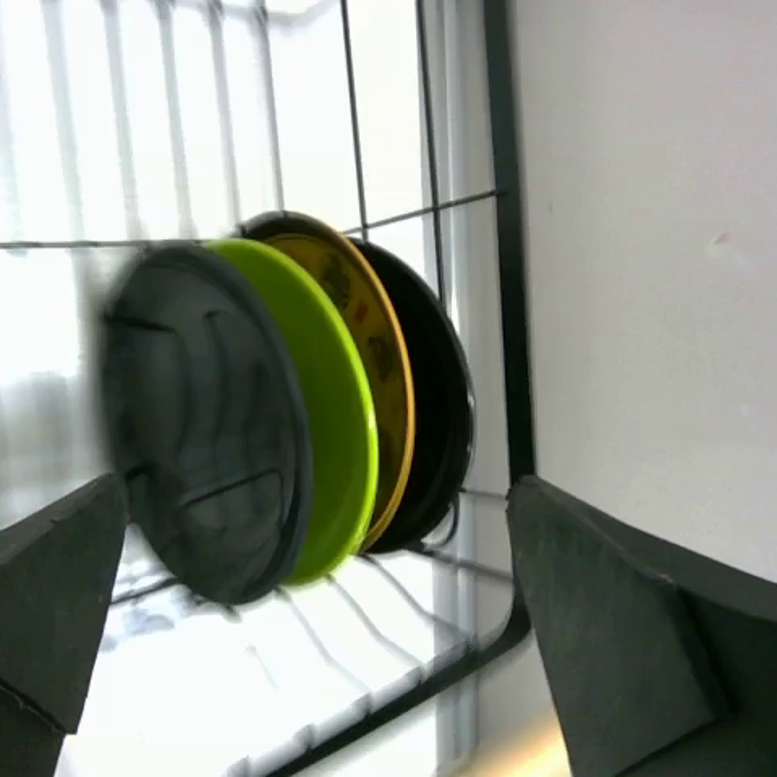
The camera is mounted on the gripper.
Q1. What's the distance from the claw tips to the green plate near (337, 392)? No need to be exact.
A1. 0.08 meters

